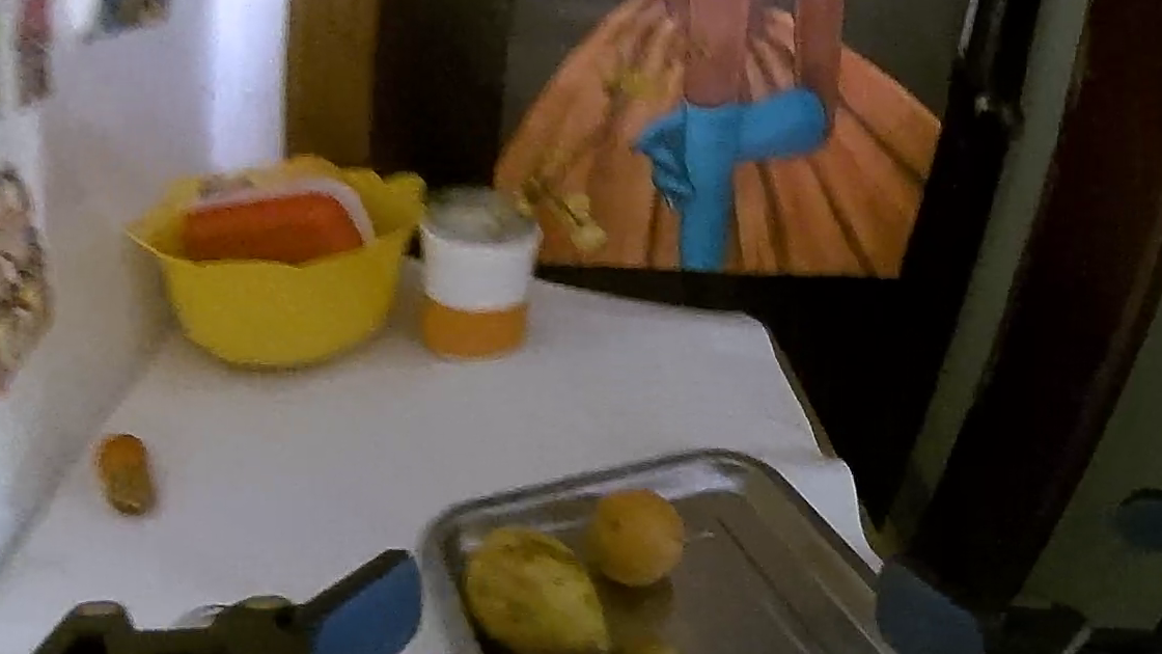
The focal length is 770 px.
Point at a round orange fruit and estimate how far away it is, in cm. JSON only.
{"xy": [638, 537], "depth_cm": 35.8}
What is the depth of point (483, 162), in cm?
84.5
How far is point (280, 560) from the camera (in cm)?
34.9
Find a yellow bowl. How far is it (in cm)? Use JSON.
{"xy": [280, 277], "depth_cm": 41.7}
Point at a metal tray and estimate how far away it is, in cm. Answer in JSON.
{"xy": [778, 589], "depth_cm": 38.1}
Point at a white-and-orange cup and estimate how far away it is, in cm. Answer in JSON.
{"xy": [477, 288], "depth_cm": 50.9}
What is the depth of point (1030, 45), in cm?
95.7
